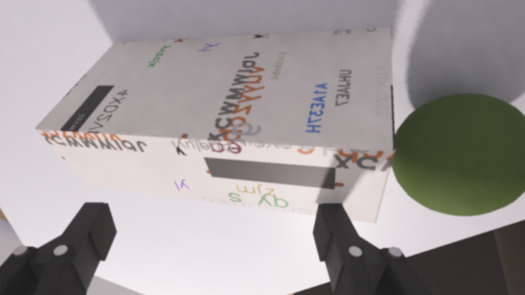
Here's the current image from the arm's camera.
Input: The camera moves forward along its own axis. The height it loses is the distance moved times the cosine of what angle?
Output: 49°
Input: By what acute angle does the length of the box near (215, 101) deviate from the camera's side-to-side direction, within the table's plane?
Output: 8°
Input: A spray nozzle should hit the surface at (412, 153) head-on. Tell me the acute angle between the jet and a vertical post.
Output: 63°
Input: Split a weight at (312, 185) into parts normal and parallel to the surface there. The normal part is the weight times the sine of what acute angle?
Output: 90°
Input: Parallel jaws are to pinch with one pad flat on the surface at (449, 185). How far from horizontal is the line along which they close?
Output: 67°
